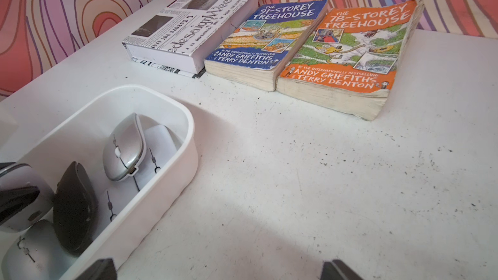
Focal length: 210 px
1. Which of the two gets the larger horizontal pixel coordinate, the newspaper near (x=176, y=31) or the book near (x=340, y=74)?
the book
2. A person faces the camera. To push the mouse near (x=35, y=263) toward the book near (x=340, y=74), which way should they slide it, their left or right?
left
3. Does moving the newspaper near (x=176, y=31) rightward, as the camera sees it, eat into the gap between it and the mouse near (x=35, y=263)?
no
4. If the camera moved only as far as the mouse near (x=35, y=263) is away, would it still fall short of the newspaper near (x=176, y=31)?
yes
